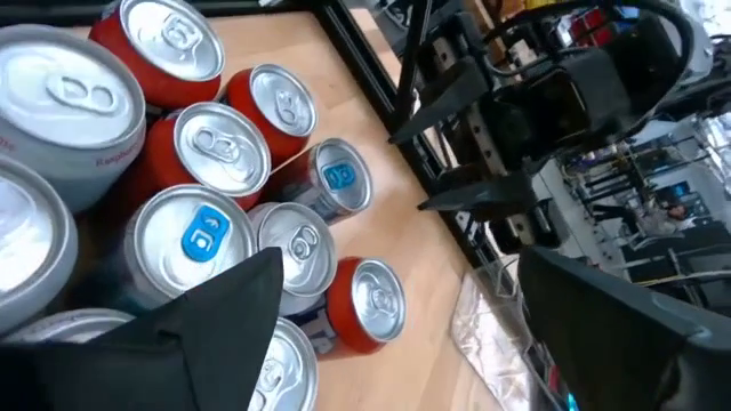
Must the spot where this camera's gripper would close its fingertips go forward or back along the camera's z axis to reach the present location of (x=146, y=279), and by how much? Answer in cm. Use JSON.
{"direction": "forward", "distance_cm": 2.0}

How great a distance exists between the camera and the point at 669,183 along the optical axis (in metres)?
3.794

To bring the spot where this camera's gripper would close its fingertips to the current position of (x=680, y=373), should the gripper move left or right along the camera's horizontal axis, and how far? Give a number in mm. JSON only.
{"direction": "right", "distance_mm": 41}

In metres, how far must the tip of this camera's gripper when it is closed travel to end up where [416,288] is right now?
0.388

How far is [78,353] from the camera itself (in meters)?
0.039

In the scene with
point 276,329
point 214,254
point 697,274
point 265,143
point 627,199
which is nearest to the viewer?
point 214,254

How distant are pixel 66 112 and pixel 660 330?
0.625ft

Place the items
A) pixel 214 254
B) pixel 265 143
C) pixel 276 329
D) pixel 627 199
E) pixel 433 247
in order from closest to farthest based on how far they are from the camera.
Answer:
1. pixel 214 254
2. pixel 276 329
3. pixel 265 143
4. pixel 433 247
5. pixel 627 199

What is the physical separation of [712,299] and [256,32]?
4089mm

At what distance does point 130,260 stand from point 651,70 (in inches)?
12.44

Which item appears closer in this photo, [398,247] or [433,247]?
[398,247]

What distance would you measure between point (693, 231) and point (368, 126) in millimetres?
4385

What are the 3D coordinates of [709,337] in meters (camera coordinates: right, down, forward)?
(0.057, 0.021, 0.060)

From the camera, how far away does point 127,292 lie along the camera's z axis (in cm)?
13.9

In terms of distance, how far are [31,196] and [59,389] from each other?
120 millimetres

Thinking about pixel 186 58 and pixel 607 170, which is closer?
pixel 186 58

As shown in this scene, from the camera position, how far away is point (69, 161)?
0.140m

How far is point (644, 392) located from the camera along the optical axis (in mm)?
65

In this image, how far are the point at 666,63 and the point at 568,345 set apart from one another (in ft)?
0.808

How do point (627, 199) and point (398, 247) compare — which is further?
point (627, 199)

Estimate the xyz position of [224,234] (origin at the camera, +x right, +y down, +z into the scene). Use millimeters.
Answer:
(-60, 12, 160)

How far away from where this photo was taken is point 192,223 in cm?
15.1

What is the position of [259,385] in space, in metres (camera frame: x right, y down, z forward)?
(-0.044, 0.076, 0.156)

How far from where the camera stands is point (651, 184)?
3902 mm

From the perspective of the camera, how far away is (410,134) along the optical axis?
23.9 centimetres

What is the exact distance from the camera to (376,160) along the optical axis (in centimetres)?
52.2

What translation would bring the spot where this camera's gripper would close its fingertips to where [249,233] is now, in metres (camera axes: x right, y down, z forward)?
(-0.063, -0.006, 0.061)
